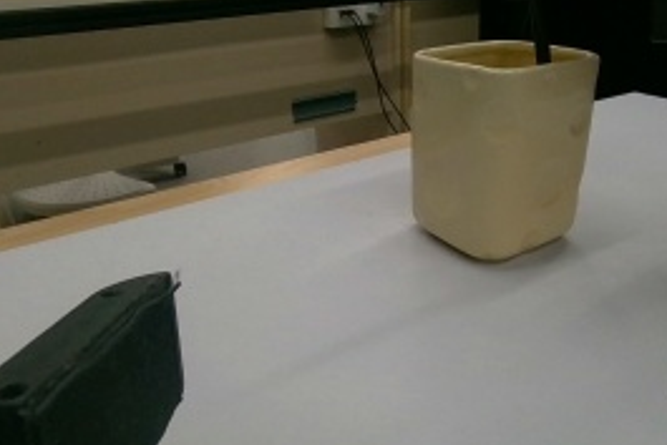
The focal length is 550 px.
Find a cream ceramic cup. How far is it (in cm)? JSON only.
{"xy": [502, 116], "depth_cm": 27.1}
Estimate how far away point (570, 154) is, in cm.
30.2
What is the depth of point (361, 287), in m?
0.30
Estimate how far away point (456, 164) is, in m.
0.30
